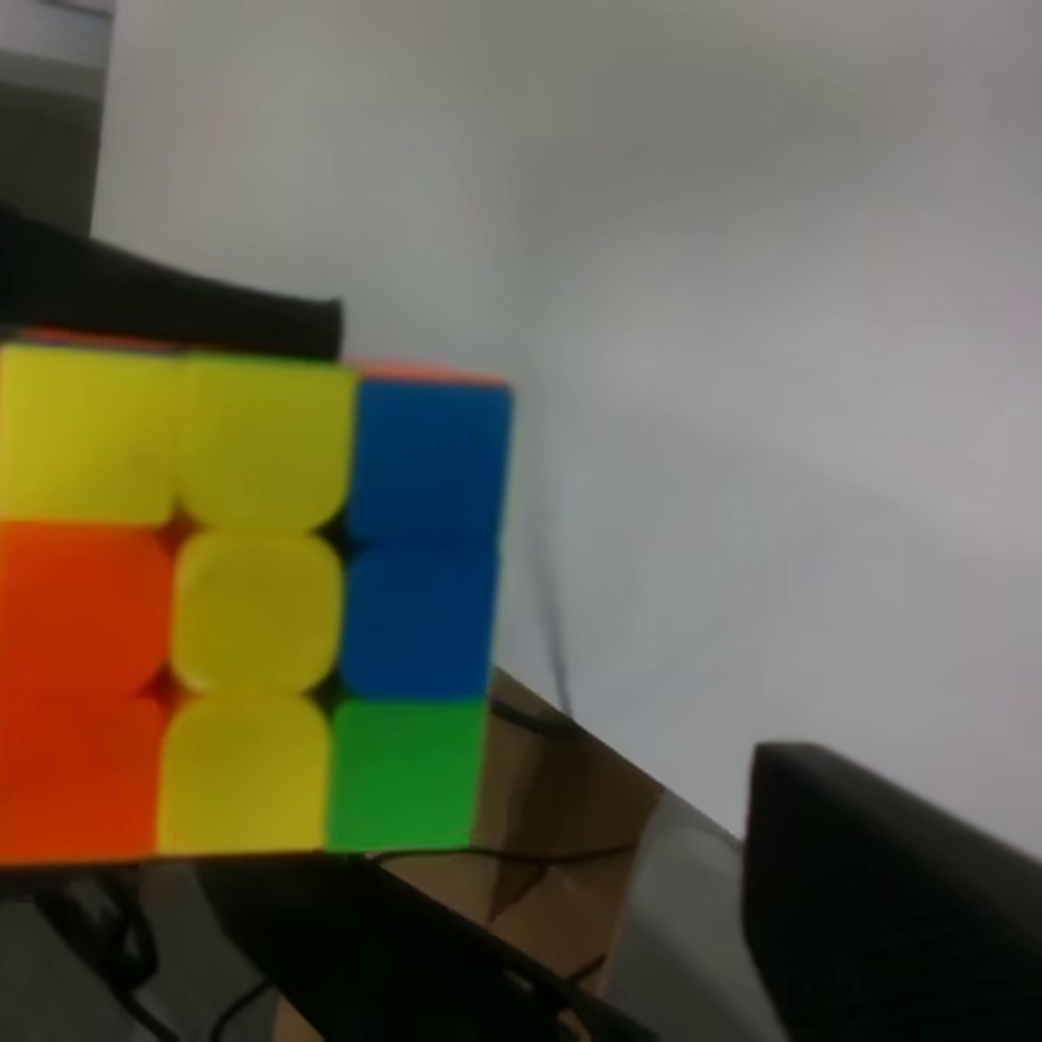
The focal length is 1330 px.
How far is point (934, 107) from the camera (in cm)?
35.5
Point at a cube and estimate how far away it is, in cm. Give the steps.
Position in the image: (242, 552)
Edge pixels: (214, 851), (256, 358)
Size in pixels = sqrt((256 - 214)^2 + (851 - 358)^2) = 495 px
Real size: about 4.9 cm
Distance from the camera = focal length * real size / size in pixels = 1330 * 4.9 / 495 = 13.2 cm
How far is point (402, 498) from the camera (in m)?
0.13
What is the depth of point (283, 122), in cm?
69.5
